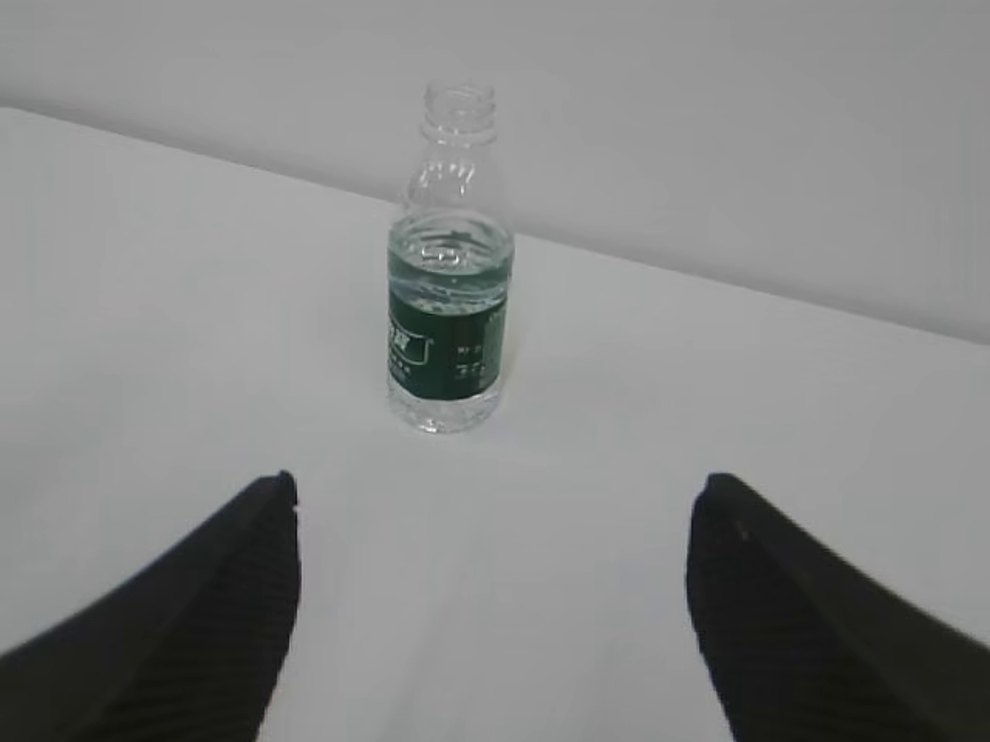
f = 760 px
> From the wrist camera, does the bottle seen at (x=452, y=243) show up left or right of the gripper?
left
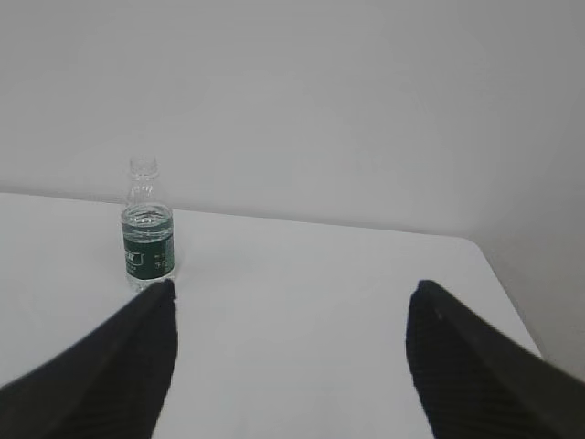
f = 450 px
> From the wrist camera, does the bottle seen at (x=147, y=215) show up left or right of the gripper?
left
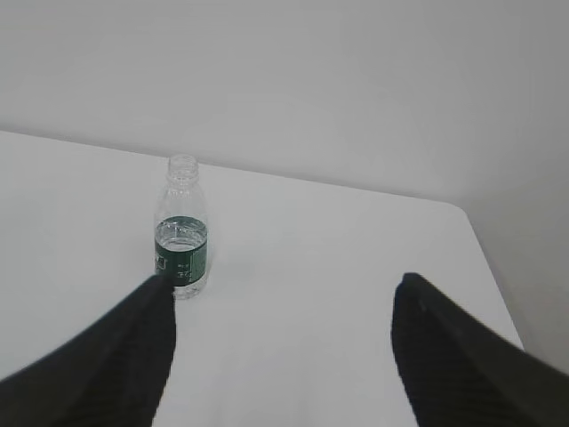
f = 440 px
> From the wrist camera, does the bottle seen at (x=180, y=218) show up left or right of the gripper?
left
